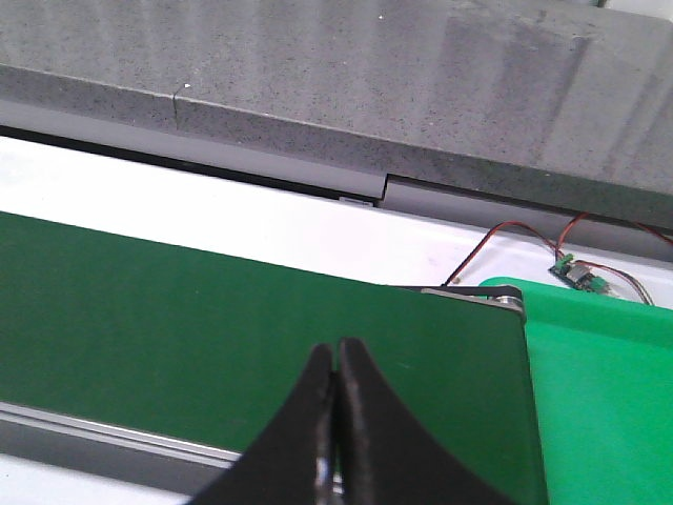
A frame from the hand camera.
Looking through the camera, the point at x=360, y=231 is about 546 mm away.
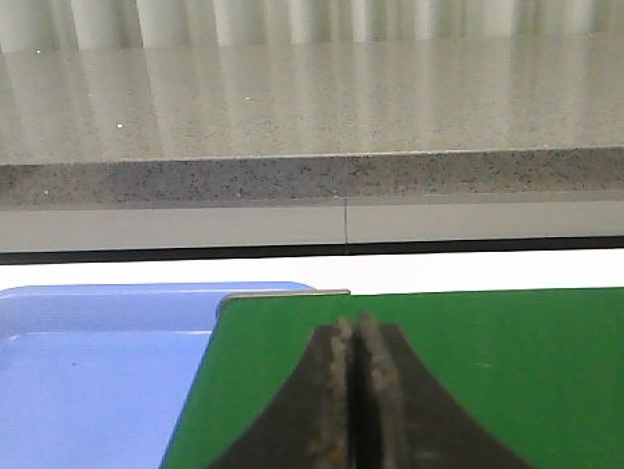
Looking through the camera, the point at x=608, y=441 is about 268 mm away.
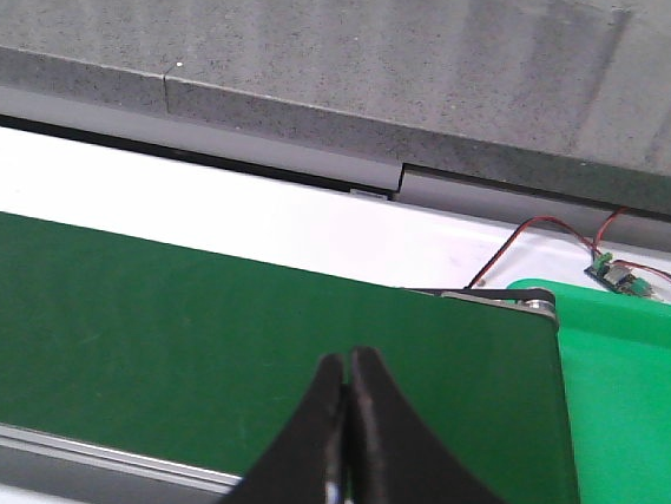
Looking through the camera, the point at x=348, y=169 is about 572 mm away.
